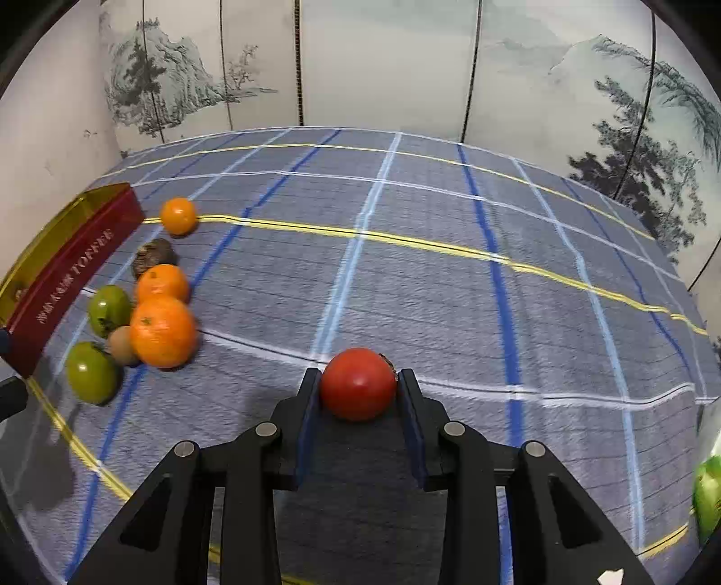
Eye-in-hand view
With a horizontal ruler's zero at the left edge of the photo, which has the larger reading, the glossy red tomato at (359, 380) or the orange at (163, 334)?
Answer: the glossy red tomato
Someone behind the camera has a finger on the glossy red tomato at (359, 380). Should I tell them to slide it right or left to reach the orange at (163, 334)?
Answer: left
